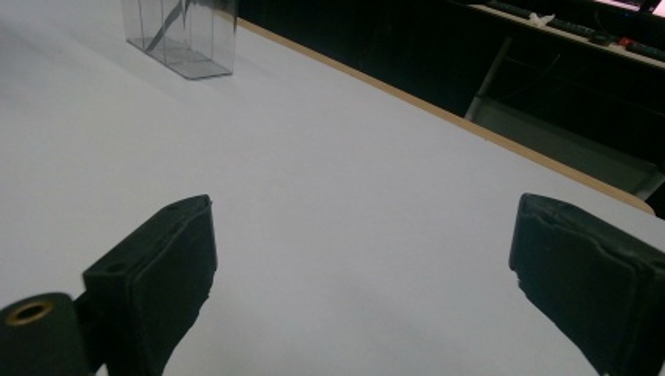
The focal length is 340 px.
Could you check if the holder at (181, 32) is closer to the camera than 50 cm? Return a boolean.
True
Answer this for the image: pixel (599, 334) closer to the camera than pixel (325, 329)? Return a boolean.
True
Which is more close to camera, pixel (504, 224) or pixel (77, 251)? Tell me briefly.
Pixel (77, 251) is the nearer one.
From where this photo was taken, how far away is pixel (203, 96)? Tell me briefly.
Around 32.7 cm.
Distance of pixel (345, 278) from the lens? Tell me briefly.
That's 19.1 cm.
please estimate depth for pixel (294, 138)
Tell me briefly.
Somewhere near 30.4 cm.
